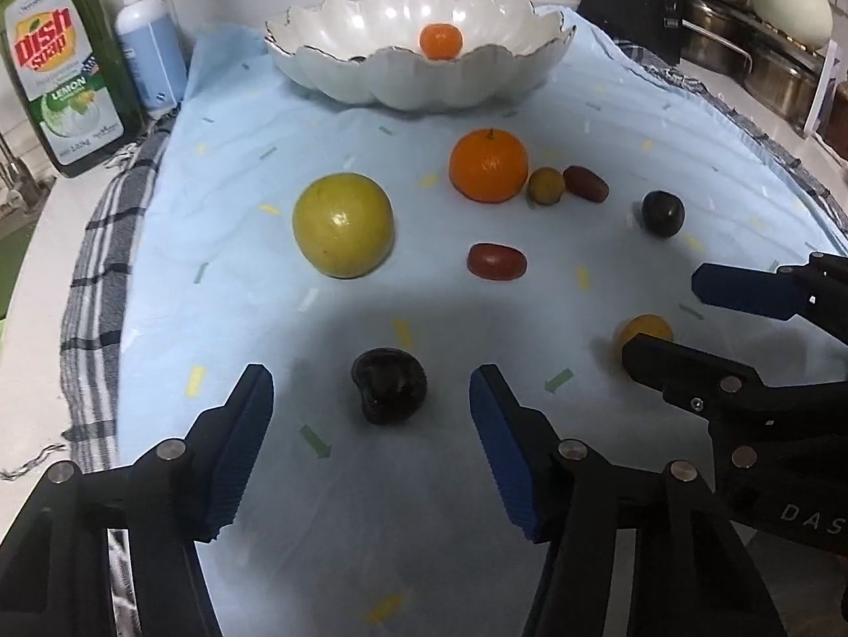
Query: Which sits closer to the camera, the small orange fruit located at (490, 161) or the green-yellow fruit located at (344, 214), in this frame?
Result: green-yellow fruit
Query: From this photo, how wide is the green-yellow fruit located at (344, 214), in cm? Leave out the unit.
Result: 4.5
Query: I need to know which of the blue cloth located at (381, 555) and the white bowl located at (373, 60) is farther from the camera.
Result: white bowl
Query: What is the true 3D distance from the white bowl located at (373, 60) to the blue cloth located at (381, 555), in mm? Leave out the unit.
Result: 261
